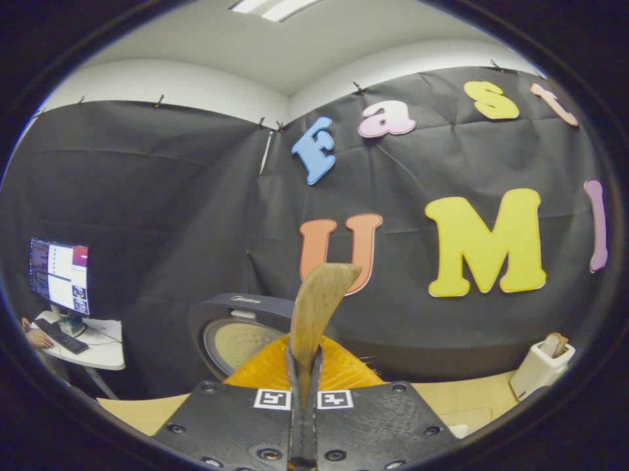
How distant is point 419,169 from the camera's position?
0.603 m

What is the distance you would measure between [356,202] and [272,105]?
1818 mm

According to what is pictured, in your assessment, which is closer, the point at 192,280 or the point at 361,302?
the point at 361,302

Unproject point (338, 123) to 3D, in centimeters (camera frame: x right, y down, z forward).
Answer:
(11.9, -59.2, 87.8)

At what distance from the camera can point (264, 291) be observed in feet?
2.969

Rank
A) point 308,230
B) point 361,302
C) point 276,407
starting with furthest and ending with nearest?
point 308,230 > point 361,302 > point 276,407

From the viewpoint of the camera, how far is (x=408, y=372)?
47.6cm

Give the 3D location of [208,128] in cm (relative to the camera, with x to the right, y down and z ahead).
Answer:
(-61.3, -75.2, 103.1)

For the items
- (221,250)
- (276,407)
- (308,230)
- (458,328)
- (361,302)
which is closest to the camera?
(276,407)

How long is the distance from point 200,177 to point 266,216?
1.418ft

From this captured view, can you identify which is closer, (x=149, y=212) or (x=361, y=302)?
(x=361, y=302)

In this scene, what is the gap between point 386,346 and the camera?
53.8 cm

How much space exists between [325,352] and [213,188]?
1.084 metres

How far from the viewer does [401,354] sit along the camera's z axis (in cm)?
50.5

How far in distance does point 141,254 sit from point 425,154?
1.287m

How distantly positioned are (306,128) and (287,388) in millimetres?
1187

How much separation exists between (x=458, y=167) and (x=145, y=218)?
4.381ft

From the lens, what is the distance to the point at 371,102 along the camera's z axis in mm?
771

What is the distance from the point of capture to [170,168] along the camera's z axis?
0.920 metres

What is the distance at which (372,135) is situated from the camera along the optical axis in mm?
739

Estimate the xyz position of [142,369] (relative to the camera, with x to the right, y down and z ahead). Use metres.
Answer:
(-0.907, 0.780, 0.622)

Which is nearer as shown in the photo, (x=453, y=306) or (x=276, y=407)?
(x=276, y=407)

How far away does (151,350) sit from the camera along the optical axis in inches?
27.01
